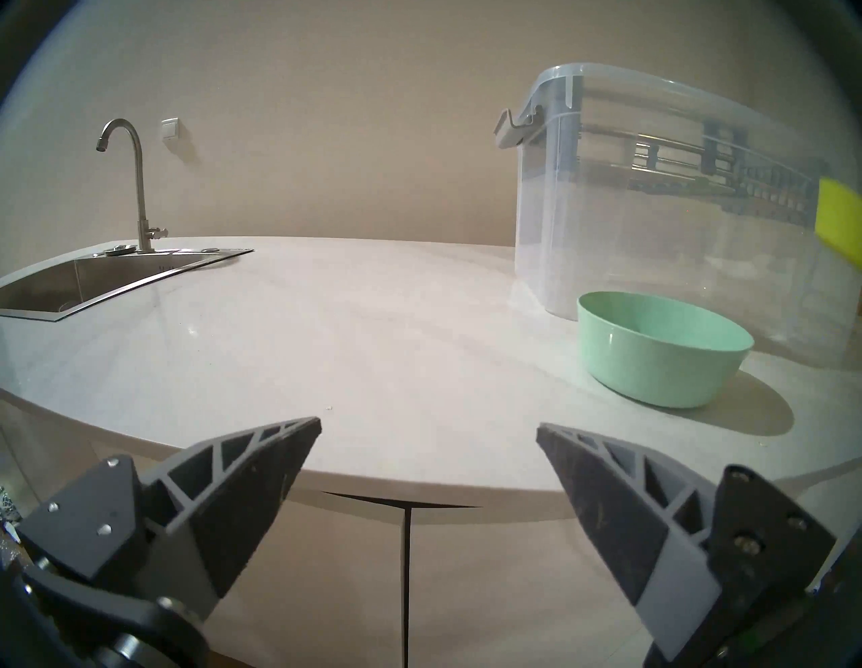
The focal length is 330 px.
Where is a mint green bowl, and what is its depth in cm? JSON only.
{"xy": [662, 351], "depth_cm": 16.5}
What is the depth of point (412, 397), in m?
0.19
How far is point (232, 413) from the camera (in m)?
0.17
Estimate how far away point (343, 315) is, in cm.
32.0
